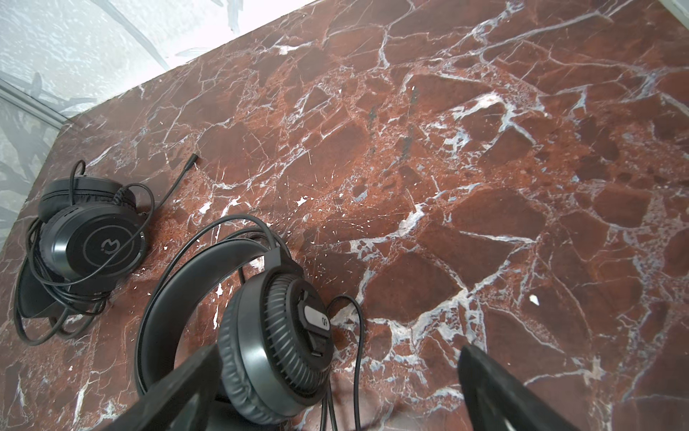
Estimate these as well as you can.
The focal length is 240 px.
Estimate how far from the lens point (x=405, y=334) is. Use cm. 21.6
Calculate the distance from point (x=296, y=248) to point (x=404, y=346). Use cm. 14.6
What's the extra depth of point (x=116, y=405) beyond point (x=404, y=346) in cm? 7.4
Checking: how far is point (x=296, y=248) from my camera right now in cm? 28.3
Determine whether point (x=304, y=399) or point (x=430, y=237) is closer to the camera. point (x=304, y=399)
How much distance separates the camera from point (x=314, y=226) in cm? 28.5
